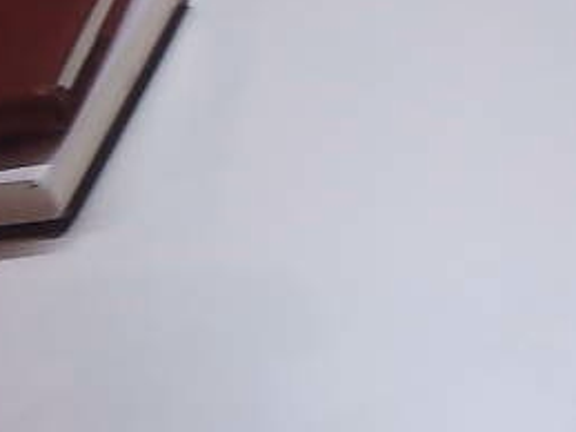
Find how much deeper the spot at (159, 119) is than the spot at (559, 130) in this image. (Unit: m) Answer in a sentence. It's 0.076 m farther away.
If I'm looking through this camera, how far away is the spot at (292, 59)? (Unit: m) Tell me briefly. Maybe 0.441 m.
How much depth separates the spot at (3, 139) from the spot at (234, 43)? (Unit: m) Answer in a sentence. My estimate is 0.083 m.
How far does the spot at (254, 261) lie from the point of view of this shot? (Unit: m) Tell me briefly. About 0.336 m.
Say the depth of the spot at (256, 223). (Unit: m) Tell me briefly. Roughly 0.352 m.
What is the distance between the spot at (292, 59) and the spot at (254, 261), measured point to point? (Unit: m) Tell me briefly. Around 0.134 m.
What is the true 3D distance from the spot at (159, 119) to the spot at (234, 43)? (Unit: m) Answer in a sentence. It comes to 0.062 m.
